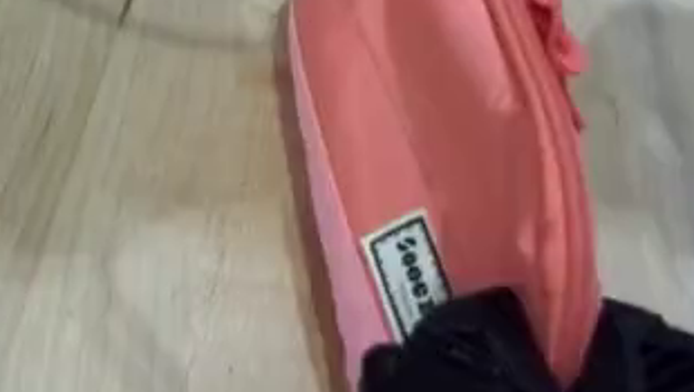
Operator: how far away is the point at (316, 346) from the camera in this shot
I need it in inches. A rough figure will do.
Robot: 10 inches or so.
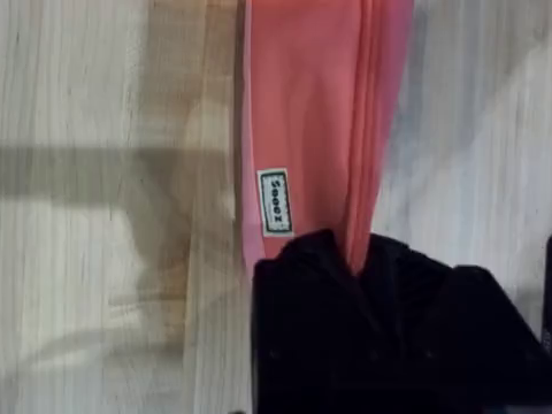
Operator: how far away is the point at (158, 326) from the camera in this shot
I need it in inches. A rough figure will do.
Robot: 10 inches or so.
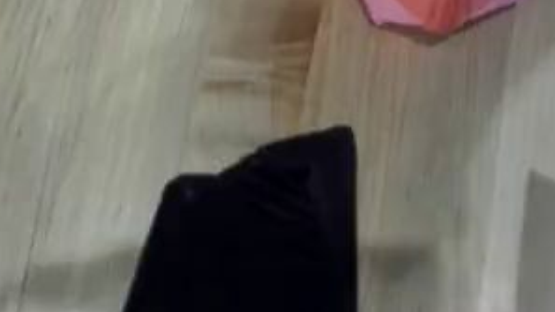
Operator: how far away is the point at (40, 277) from the camera in this shot
I need it in inches. A rough figure will do.
Robot: 11 inches or so.
